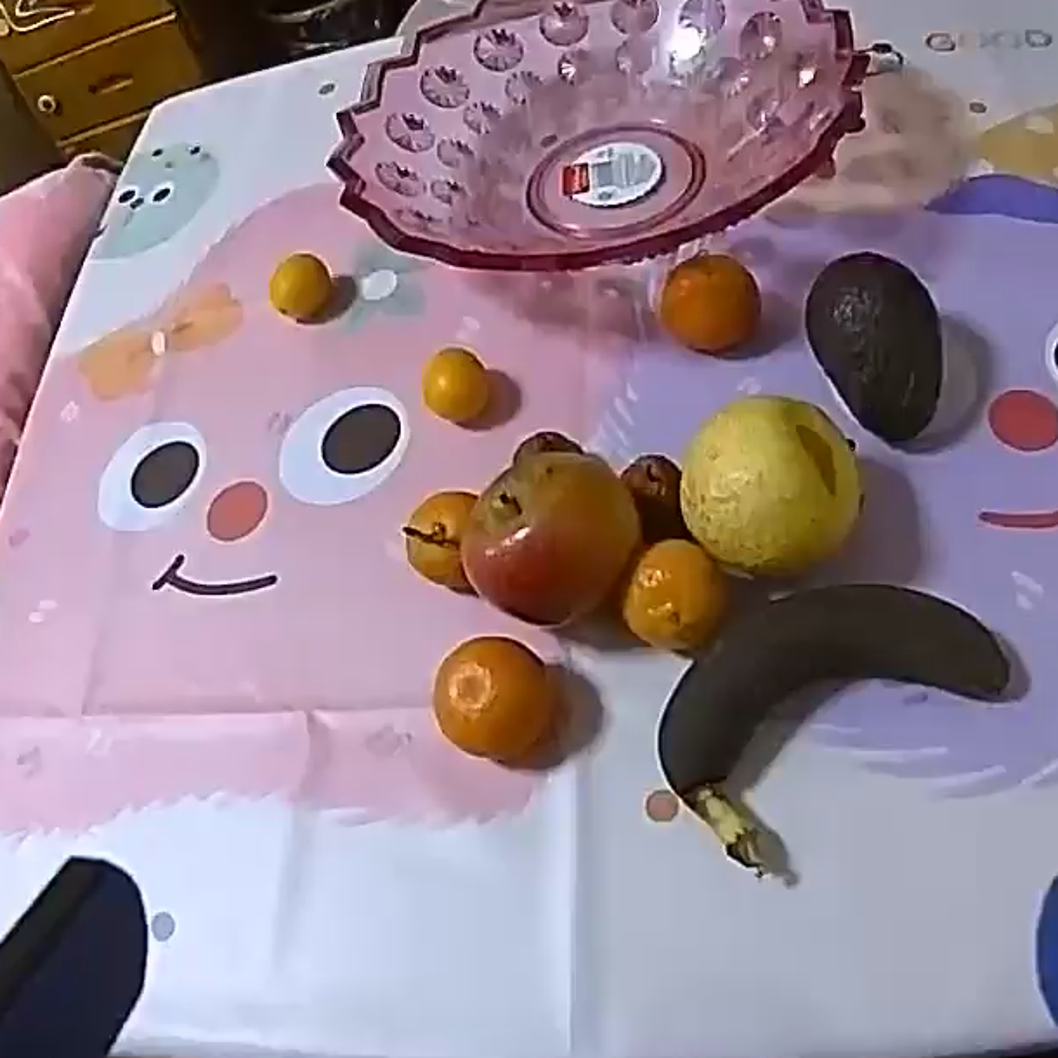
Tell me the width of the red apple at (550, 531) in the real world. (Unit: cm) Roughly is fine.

6 centimeters, roughly.

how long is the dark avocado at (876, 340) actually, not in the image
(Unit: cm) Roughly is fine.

Roughly 8 centimeters at its longest.

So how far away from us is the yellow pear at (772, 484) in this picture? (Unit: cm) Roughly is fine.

Close to 37 centimeters.

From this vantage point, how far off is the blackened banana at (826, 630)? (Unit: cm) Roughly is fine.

38 centimeters.

